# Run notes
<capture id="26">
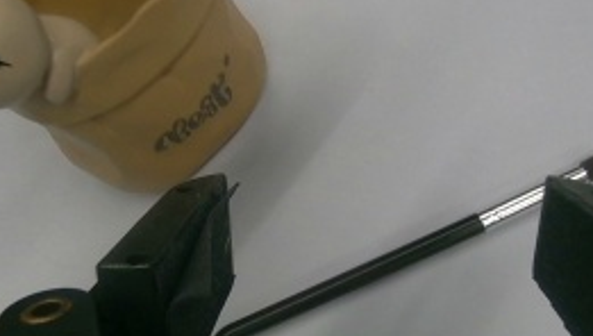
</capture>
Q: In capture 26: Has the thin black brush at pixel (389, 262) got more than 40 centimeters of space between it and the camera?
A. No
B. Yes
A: A. No
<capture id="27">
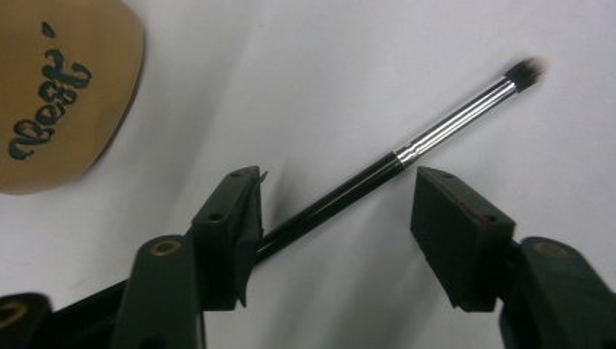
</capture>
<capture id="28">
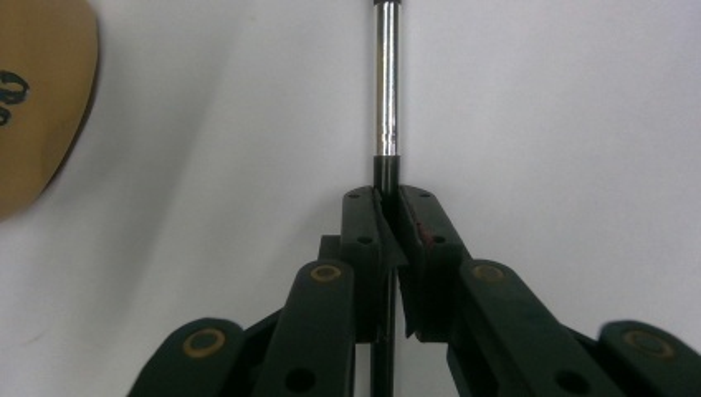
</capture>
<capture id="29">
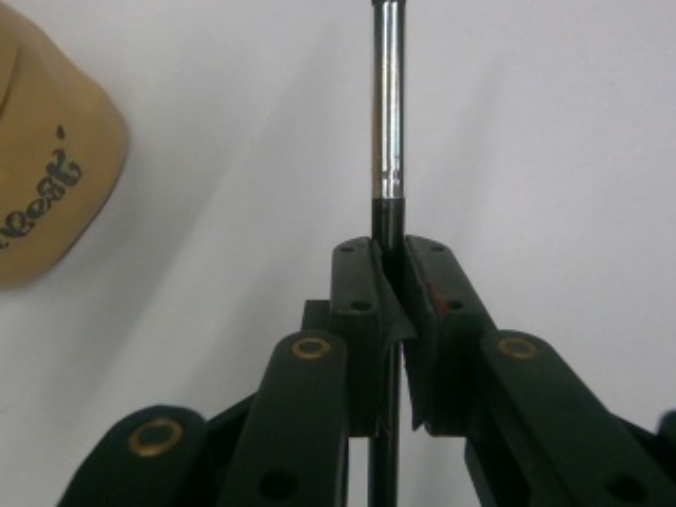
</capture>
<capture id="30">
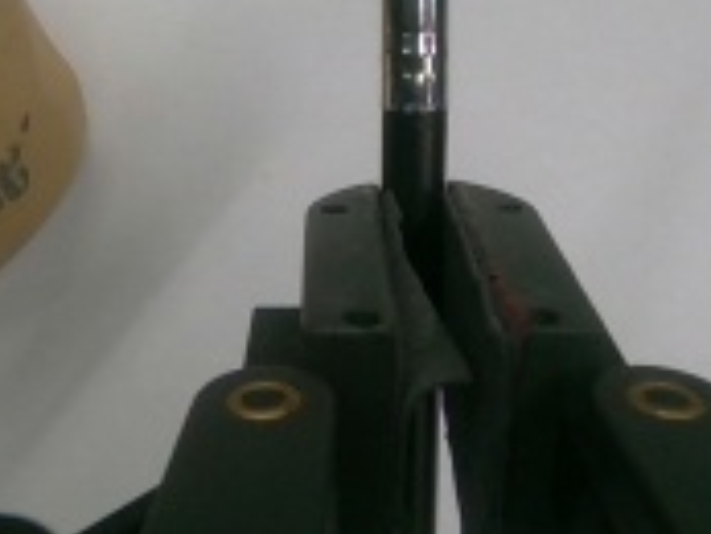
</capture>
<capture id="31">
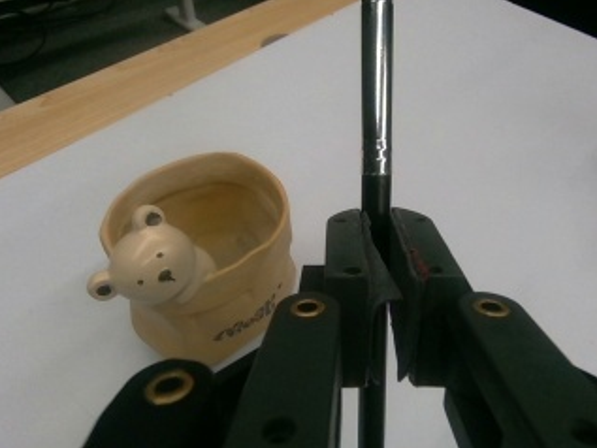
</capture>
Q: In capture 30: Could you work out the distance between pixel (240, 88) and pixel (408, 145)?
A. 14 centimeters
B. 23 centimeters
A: A. 14 centimeters
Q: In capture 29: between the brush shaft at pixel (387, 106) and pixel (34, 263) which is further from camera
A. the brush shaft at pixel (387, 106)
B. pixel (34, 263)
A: B. pixel (34, 263)
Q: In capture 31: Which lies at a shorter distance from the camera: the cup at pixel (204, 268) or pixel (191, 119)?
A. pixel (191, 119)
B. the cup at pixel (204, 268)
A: B. the cup at pixel (204, 268)
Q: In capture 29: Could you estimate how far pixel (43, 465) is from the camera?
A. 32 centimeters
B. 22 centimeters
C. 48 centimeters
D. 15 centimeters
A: D. 15 centimeters
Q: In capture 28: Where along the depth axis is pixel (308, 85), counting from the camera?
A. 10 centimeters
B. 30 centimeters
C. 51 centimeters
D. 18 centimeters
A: A. 10 centimeters
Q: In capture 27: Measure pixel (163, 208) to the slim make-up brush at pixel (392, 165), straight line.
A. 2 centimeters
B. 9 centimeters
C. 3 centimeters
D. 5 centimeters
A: B. 9 centimeters
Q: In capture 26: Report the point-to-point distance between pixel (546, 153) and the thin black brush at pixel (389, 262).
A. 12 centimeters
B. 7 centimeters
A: B. 7 centimeters
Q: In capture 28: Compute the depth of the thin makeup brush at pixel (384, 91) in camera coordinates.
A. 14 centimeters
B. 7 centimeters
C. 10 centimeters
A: C. 10 centimeters
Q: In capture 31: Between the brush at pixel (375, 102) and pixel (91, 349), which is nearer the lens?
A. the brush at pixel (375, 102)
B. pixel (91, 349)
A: A. the brush at pixel (375, 102)
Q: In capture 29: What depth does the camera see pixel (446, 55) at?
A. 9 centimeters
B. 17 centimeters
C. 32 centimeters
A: B. 17 centimeters
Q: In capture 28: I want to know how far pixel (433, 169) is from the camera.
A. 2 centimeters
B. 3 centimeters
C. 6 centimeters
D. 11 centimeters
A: D. 11 centimeters
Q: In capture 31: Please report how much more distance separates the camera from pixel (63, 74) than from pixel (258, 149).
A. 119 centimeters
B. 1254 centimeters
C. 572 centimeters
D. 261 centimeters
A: A. 119 centimeters
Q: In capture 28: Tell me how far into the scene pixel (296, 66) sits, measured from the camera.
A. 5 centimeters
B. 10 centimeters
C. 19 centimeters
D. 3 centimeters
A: B. 10 centimeters
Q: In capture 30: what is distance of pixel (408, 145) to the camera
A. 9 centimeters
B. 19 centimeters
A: A. 9 centimeters
